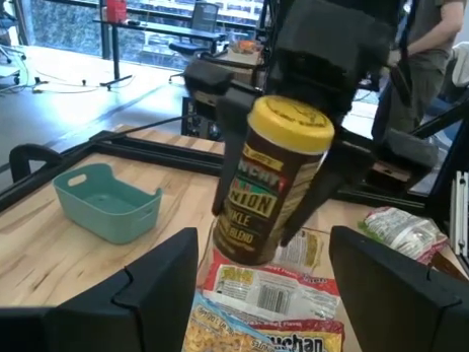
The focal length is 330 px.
Q: Robot: what's my move to the yellow-lidded can @ (290, 136) in my own frame, on all axes? In inches, please.
A: You'd move 0.6 in right, 0.8 in up and 2.8 in forward.
